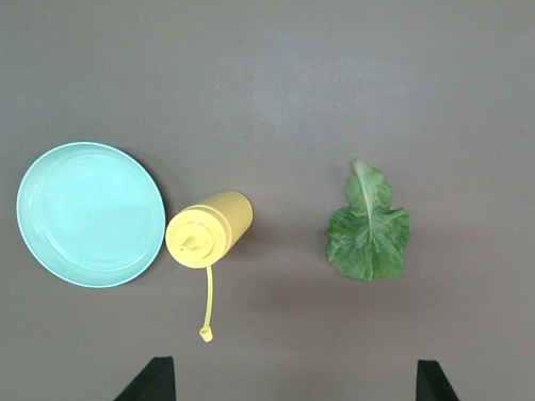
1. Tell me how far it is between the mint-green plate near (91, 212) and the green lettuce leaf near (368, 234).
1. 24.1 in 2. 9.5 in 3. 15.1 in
3.
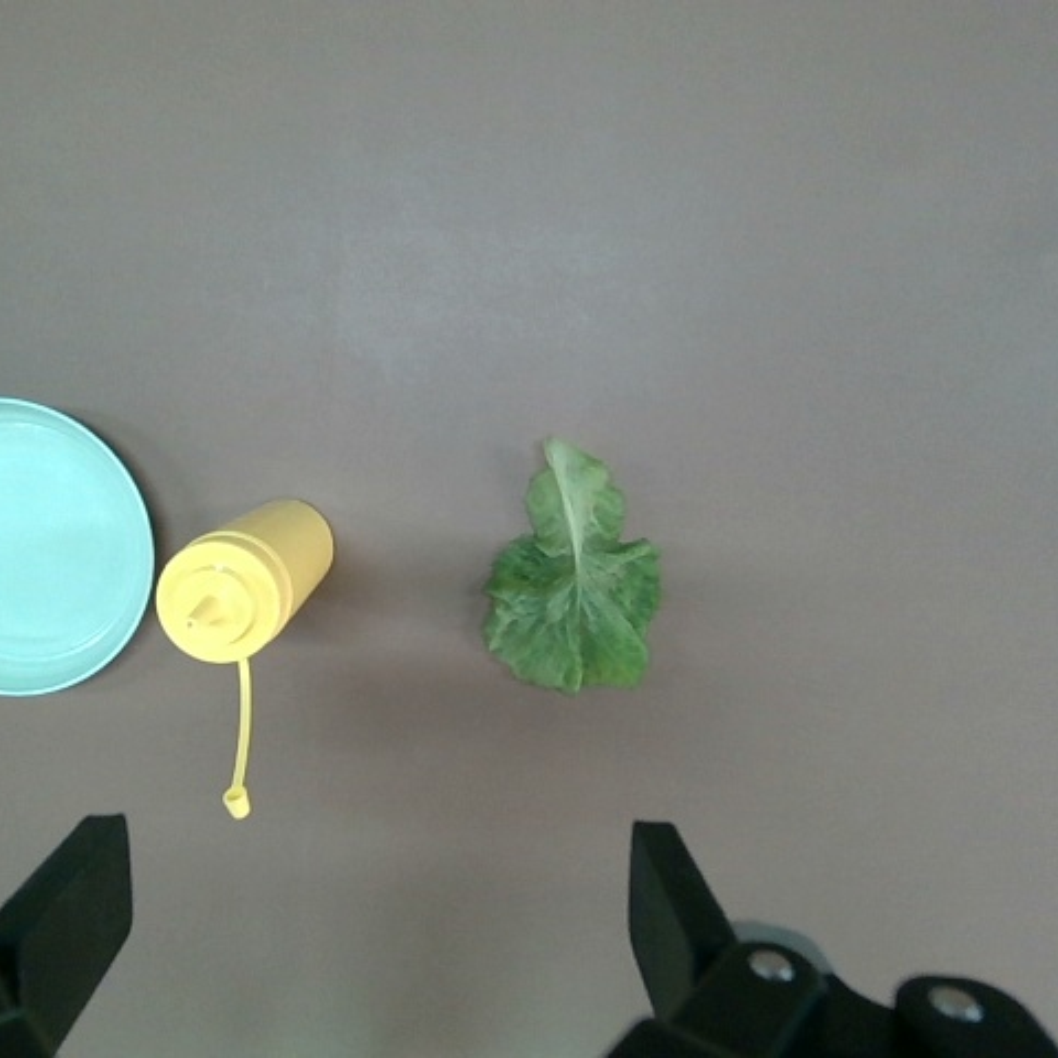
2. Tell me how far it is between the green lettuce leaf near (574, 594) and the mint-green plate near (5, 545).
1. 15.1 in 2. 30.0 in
1.
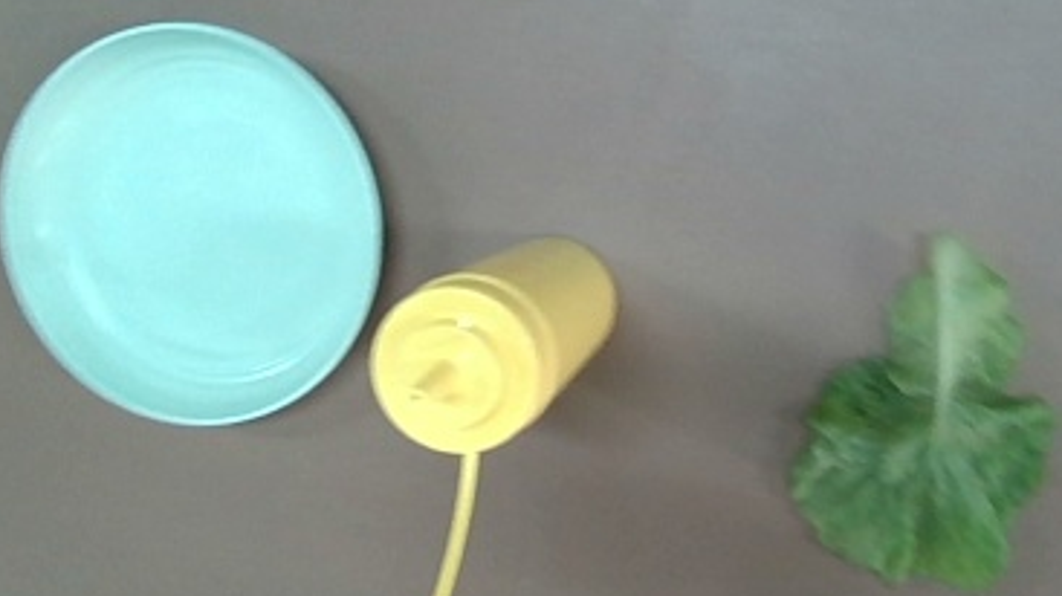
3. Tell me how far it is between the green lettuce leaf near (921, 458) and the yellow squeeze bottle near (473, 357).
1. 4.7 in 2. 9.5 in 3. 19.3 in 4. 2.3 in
2.
